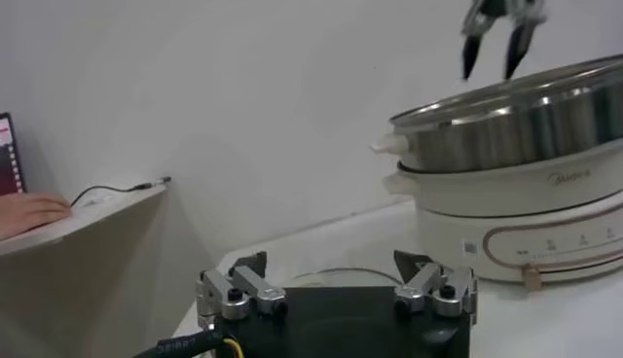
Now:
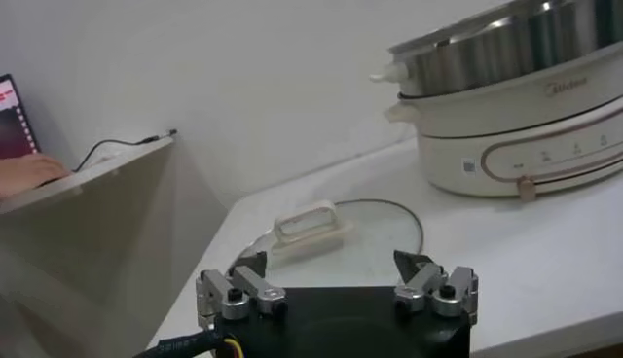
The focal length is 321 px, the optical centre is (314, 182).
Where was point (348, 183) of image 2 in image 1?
[342, 246]
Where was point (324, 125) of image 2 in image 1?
[321, 182]
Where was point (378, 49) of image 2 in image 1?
[377, 112]
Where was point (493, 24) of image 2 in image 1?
[494, 112]
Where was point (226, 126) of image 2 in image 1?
[221, 178]
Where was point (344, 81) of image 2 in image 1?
[342, 140]
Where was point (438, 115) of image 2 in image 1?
[438, 191]
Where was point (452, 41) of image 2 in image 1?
[453, 123]
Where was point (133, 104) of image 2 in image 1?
[130, 150]
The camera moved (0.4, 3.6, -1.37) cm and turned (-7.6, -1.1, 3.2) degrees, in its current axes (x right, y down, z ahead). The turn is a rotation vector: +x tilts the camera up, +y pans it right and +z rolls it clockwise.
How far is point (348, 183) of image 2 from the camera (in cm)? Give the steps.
Same point in image 1: (342, 246)
Lens distortion: small
Corrected for the turn = (342, 246) rotated by (7.6, 1.1, -3.2) degrees = (350, 201)
Disparity in y = 201 - 183 = 18 px
Pixels from centre = 201 - 182 = 19 px
Depth = (focal length * move down - pixels from centre * move ahead) / disparity = (321 * 3.6 - 19 * (-1.37)) / 18 = (1155.6 - (-26.03)) / 18 = 1181.63 / 18 = 65.6 cm
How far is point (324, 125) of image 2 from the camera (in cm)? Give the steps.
Same point in image 1: (321, 182)
Lens distortion: small
Corrected for the turn = (321, 182) rotated by (7.6, 1.1, -3.2) degrees = (326, 139)
Disparity in y = 139 - 125 = 14 px
Pixels from centre = 139 - 182 = -43 px
Depth = (focal length * move down - pixels from centre * move ahead) / disparity = (321 * 3.6 - (-43) * (-1.37)) / 14 = (1155.6 - 58.91) / 14 = 1096.69 / 14 = 78.3 cm
